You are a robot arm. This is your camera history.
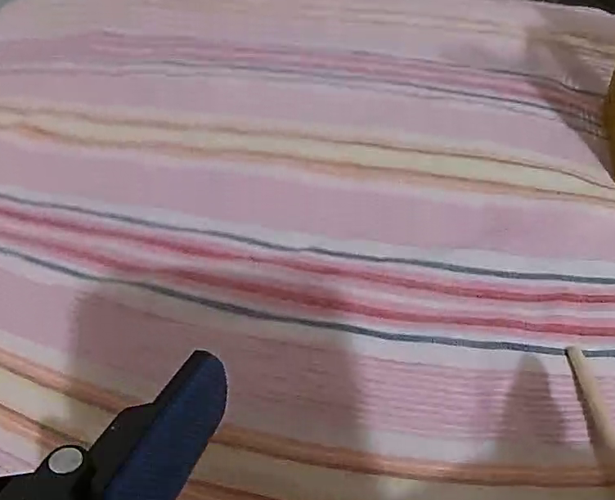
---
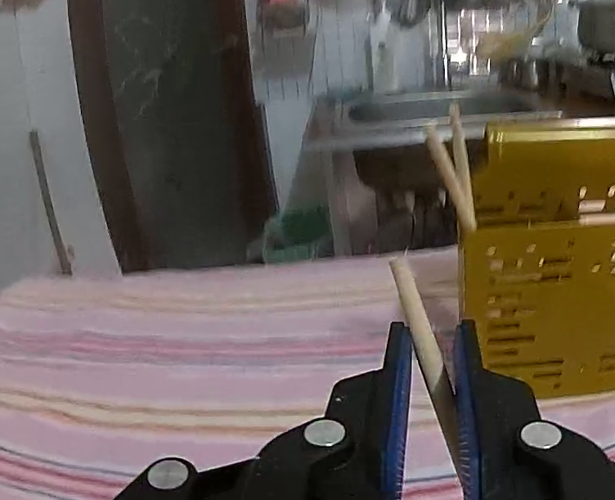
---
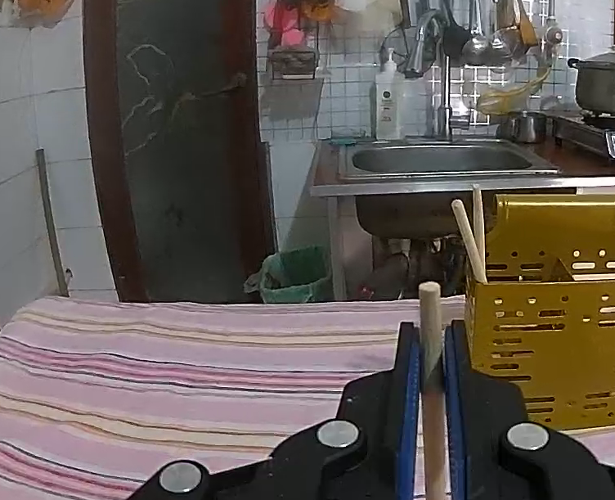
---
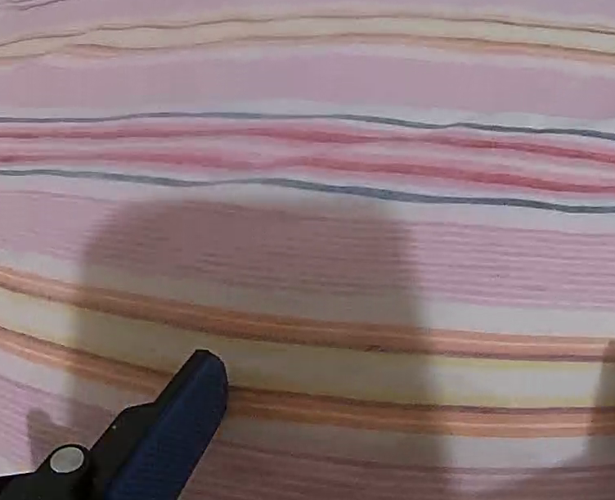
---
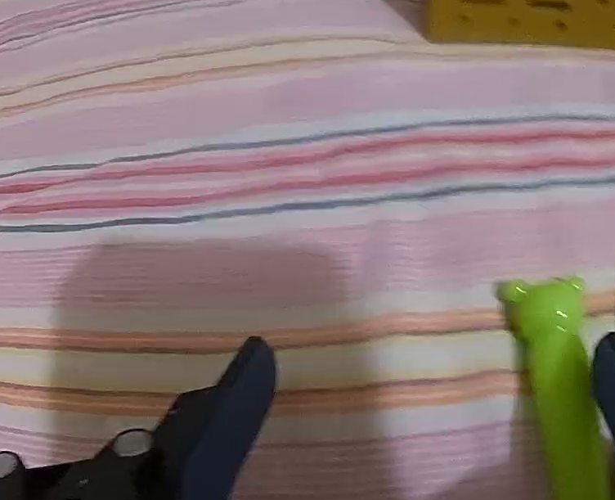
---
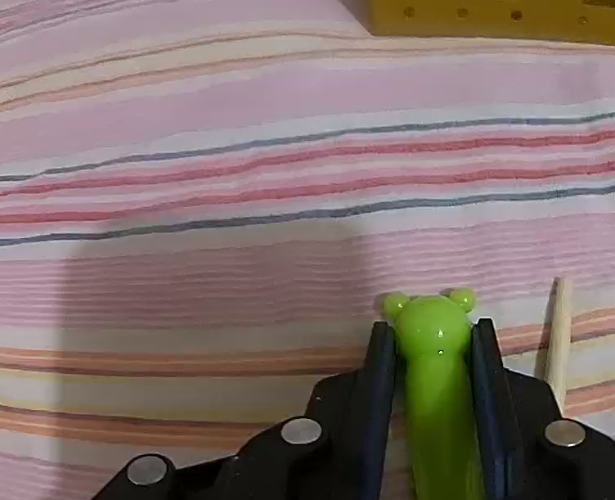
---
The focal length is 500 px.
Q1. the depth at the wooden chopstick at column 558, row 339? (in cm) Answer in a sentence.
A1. From the viewpoint of this photo, the wooden chopstick at column 558, row 339 is 11.6 centimetres away.

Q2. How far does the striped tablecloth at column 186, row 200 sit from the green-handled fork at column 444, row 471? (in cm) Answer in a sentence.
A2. Going straight from the green-handled fork at column 444, row 471 to the striped tablecloth at column 186, row 200 covers 11.1 centimetres.

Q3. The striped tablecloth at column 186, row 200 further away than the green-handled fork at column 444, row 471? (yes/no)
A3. Yes.

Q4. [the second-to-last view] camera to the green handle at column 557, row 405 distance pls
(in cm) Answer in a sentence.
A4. The range from the camera to the green handle at column 557, row 405 is 10.7 centimetres.

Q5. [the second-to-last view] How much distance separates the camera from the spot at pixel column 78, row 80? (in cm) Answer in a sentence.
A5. From where the picture was taken, the spot at pixel column 78, row 80 is about 22.2 centimetres away.

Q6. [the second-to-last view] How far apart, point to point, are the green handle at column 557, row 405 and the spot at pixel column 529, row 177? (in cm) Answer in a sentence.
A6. The Euclidean distance from the green handle at column 557, row 405 to the spot at pixel column 529, row 177 measures 7.9 centimetres.

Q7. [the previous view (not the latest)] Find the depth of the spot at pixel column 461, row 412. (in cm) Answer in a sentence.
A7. From the lens, the spot at pixel column 461, row 412 is about 11.8 centimetres away.

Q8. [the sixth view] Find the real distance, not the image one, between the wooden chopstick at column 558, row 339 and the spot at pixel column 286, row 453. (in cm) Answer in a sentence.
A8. In the real scene, the wooden chopstick at column 558, row 339 and the spot at pixel column 286, row 453 are separated by 7.9 centimetres, point to point.

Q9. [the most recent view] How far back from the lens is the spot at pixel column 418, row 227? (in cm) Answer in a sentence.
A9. The camera is separated from the spot at pixel column 418, row 227 by 14.2 centimetres.

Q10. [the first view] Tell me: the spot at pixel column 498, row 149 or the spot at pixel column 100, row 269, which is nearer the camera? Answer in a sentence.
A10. Out of the spot at pixel column 498, row 149 and the spot at pixel column 100, row 269, closest to the camera is the spot at pixel column 100, row 269.

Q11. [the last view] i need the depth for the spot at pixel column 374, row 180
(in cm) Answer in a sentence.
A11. The distance from the camera to the spot at pixel column 374, row 180 is 15.2 centimetres.

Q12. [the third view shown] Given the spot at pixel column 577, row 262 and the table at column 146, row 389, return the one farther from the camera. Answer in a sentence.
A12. Seen from the camera, of the spot at pixel column 577, row 262 and the table at column 146, row 389 the further one is the table at column 146, row 389.

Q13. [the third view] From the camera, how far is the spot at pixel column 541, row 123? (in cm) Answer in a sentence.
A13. The depth at the spot at pixel column 541, row 123 is 142.8 centimetres.

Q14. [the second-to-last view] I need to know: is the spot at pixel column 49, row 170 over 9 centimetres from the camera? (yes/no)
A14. Yes.

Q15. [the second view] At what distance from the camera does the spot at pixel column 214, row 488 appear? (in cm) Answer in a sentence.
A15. The depth at the spot at pixel column 214, row 488 is 7.3 centimetres.

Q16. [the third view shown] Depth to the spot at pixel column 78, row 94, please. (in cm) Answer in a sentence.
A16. From where the picture was taken, the spot at pixel column 78, row 94 is about 160.1 centimetres away.

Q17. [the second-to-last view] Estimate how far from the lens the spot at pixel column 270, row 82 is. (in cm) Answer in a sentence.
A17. Seen from the camera, the spot at pixel column 270, row 82 lies at a depth of 19.8 centimetres.

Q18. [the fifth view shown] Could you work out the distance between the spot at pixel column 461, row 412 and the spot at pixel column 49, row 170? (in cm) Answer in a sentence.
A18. The spot at pixel column 461, row 412 and the spot at pixel column 49, row 170 are 17.7 centimetres apart.

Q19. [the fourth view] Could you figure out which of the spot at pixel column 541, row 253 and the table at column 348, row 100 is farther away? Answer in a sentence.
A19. Comparing the spot at pixel column 541, row 253 with the table at column 348, row 100, the object at greater depth is the table at column 348, row 100.

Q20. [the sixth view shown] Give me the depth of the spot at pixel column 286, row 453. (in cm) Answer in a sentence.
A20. The z-distance from the camera to the spot at pixel column 286, row 453 is 7.5 centimetres.

